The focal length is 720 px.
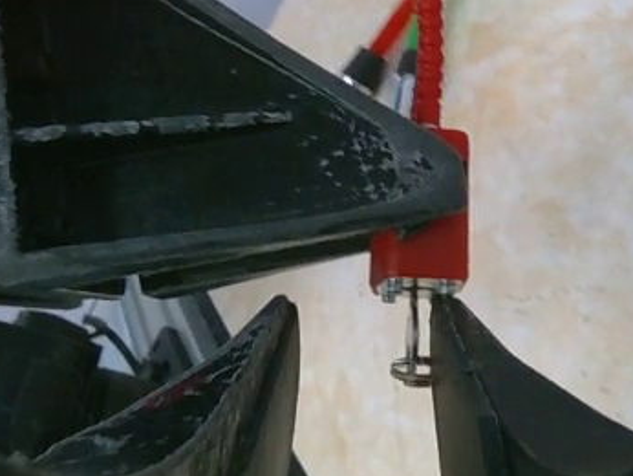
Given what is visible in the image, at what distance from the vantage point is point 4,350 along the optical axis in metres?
0.42

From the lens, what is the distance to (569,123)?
30.5cm

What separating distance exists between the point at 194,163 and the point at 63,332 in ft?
1.14

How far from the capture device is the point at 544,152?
0.31 m

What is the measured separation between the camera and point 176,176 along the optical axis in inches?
5.30

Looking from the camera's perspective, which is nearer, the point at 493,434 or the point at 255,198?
the point at 493,434

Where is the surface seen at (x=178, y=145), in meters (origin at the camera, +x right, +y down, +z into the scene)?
(-0.025, -0.017, 0.135)

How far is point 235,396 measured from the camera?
0.307 ft

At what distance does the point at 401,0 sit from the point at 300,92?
36.7 centimetres

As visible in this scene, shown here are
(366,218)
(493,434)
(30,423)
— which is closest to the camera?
(493,434)

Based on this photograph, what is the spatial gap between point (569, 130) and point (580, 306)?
8.2 centimetres

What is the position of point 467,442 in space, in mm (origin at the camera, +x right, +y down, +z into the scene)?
(20, 27, 96)

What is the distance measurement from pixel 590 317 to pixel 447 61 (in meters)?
0.20

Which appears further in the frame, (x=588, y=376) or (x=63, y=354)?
(x=63, y=354)

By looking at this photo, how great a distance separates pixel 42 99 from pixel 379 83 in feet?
1.11

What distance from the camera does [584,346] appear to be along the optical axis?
0.26m

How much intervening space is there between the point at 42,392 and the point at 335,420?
16.9cm

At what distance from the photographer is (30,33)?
134 millimetres

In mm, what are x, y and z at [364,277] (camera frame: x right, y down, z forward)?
(27, 21, 395)

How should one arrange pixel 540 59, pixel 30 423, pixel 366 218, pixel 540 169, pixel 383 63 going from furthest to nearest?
1. pixel 383 63
2. pixel 30 423
3. pixel 540 59
4. pixel 540 169
5. pixel 366 218

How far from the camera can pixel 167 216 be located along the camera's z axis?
0.13 m

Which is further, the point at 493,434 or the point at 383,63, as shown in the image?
the point at 383,63

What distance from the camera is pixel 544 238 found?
29.4 centimetres
